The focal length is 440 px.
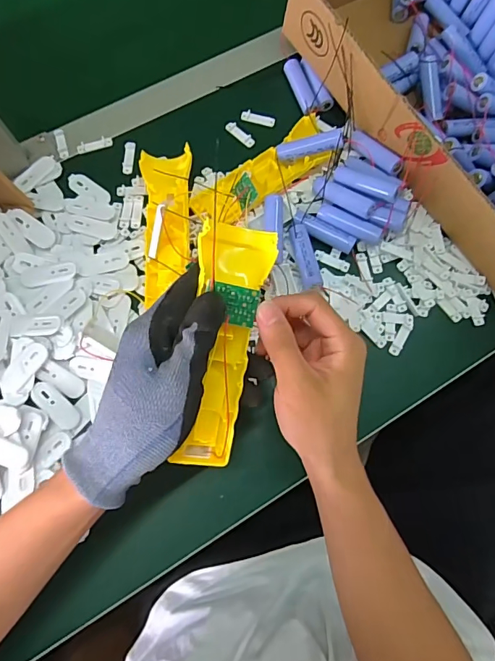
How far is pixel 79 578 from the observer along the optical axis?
1.213 ft

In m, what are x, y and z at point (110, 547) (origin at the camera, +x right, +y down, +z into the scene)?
(-0.115, 0.182, 0.381)

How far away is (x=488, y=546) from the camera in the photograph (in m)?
0.50

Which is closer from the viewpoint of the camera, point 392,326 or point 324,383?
point 324,383

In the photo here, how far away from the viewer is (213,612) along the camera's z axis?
0.45m

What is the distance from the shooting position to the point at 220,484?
0.40 m

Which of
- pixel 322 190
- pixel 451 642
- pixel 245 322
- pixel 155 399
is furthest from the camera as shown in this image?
pixel 322 190

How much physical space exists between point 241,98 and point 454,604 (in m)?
0.58

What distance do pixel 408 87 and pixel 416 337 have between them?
264 millimetres

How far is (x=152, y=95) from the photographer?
0.48 m

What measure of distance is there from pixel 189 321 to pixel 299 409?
3.59 inches

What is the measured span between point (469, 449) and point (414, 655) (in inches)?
10.21

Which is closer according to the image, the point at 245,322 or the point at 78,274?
the point at 245,322

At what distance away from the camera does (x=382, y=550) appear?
1.050ft

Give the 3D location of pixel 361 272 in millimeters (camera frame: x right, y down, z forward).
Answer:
(113, -58, 434)

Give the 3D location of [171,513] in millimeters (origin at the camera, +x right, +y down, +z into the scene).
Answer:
(-66, 159, 393)

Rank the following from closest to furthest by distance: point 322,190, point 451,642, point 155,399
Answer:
point 155,399
point 451,642
point 322,190

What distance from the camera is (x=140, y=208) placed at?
1.467 feet

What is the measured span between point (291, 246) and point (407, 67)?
22.2 centimetres

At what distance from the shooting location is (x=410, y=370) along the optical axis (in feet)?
1.35

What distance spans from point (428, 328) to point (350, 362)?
163 mm

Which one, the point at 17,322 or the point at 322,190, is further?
the point at 322,190

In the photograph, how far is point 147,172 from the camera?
1.402ft
